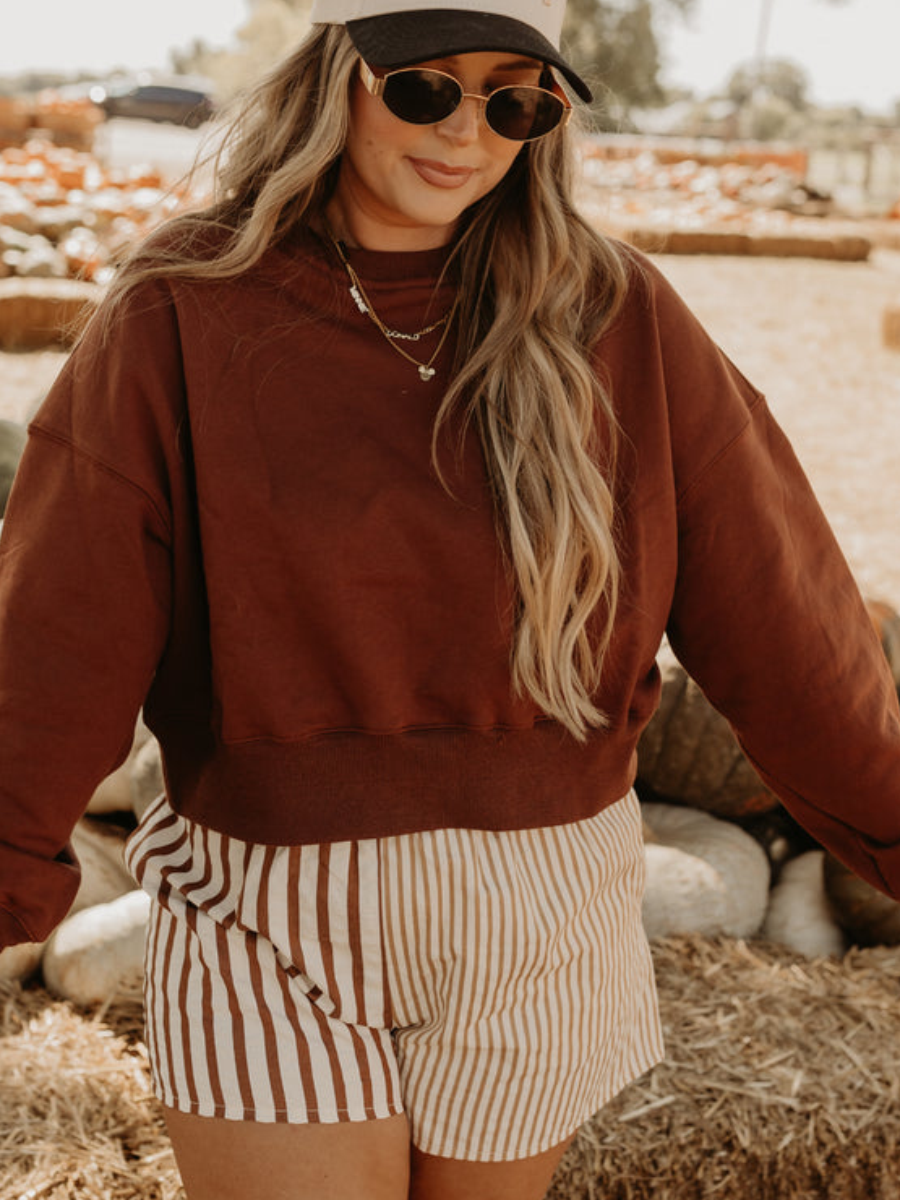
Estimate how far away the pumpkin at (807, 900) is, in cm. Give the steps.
Opposite edges: (806, 852), (806, 959)
Physical size: about 23.6 cm
Apparent size = 959 - 852 = 107 px
Focal length: about 1400 px
Depth = focal length * physical size / apparent size = 1400 * 23.6 / 107 = 308.8 cm
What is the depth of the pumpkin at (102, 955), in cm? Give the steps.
Opposite edges: (138, 888), (138, 1001)
Physical size: about 22.3 cm
Apparent size = 1001 - 888 = 113 px
Depth = focal length * physical size / apparent size = 1400 * 22.3 / 113 = 276.3 cm
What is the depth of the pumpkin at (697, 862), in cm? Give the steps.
Opposite edges: (705, 812), (705, 936)
Physical size: about 26.9 cm
Apparent size = 936 - 812 = 124 px
Depth = focal length * physical size / apparent size = 1400 * 26.9 / 124 = 303.7 cm
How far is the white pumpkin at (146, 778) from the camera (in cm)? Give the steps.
Opposite edges: (151, 735), (138, 821)
Physical size: about 18.9 cm
Apparent size = sqrt((151 - 138)^2 + (821 - 735)^2) = 87 px
Depth = focal length * physical size / apparent size = 1400 * 18.9 / 87 = 304.1 cm
